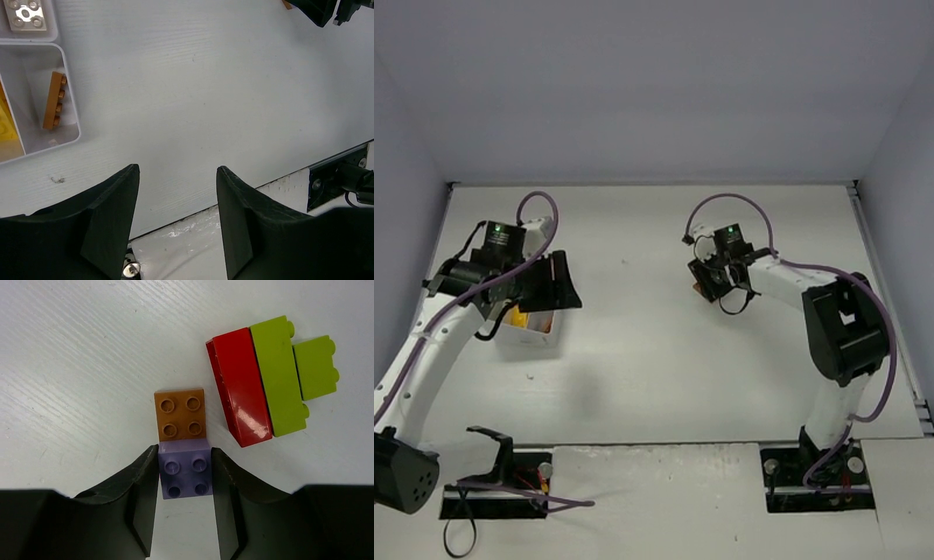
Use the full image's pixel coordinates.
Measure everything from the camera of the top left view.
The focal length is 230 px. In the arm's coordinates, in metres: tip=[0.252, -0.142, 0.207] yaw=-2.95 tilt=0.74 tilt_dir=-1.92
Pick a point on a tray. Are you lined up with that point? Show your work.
Tray: at (72, 133)
Spot straight below the gripper: (122, 123)
Error right in the picture ≈ -0.063 m
Error up in the picture ≈ -0.001 m
Picture right, in the arm's axes = (cos(yaw), sin(yaw)) = (cos(-2.95), sin(-2.95)) = (-0.982, -0.190)
Picture up, in the arm's axes = (-sin(yaw), cos(yaw)) = (0.190, -0.982)
Move = error right · picture right + error up · picture up = -0.063 · (-0.982, -0.190) + (-0.001) · (0.190, -0.982) = (0.062, 0.013) m
New position = tip + move = (0.252, -0.142) + (0.062, 0.013) = (0.314, -0.129) m
Length of the move = √(0.062² + 0.013²) = 0.063 m
Lined up (within 0.02 m)? 0.063 ≥ 0.02, so no
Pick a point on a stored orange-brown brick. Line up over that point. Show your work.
Stored orange-brown brick: at (54, 100)
Spot straight below the gripper: (122, 123)
Error right in the picture ≈ -0.077 m
Error up in the picture ≈ 0.035 m
Picture right, in the arm's axes = (cos(yaw), sin(yaw)) = (cos(-2.95), sin(-2.95)) = (-0.982, -0.190)
Picture up, in the arm's axes = (-sin(yaw), cos(yaw)) = (0.190, -0.982)
Move = error right · picture right + error up · picture up = -0.077 · (-0.982, -0.190) + 0.035 · (0.190, -0.982) = (0.082, -0.020) m
New position = tip + move = (0.252, -0.142) + (0.082, -0.020) = (0.334, -0.162) m
Length of the move = √(0.082² + (-0.020)²) = 0.084 m
Already lined up (within 0.02 m)? 0.084 ≥ 0.02, so no
